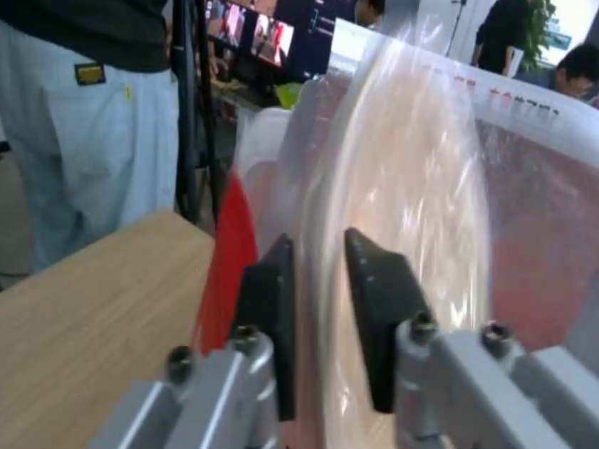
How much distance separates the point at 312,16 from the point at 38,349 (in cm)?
94.5

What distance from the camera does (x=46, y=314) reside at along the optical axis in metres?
0.413

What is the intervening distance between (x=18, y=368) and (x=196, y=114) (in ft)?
1.931

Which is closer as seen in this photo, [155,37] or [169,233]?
[169,233]

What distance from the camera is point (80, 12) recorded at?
57.1 cm

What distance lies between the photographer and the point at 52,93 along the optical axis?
2.045ft

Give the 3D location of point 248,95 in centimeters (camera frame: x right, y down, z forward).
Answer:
(-17.4, -33.1, 118.5)

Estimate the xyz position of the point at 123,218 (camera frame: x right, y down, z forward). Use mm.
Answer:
(-394, -9, 759)

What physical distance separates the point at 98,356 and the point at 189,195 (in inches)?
23.12

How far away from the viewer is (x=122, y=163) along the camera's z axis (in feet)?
2.328

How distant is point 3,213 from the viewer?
176.0 centimetres

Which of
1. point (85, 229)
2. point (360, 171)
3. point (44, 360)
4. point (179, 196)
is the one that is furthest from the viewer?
point (179, 196)

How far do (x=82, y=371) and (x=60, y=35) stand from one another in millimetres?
458

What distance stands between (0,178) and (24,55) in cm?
184.1

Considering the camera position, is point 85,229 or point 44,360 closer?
point 44,360

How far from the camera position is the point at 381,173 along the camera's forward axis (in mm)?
179

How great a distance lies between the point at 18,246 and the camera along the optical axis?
5.346ft

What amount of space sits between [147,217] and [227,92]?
0.678m

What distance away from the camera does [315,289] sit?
0.450 ft

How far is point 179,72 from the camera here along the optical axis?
0.803 metres

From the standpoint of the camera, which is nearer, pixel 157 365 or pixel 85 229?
pixel 157 365

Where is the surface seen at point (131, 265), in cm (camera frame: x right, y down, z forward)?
(-24.9, 4.5, 50.1)

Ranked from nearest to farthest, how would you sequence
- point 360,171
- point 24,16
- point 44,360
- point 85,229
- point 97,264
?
point 360,171, point 44,360, point 97,264, point 24,16, point 85,229
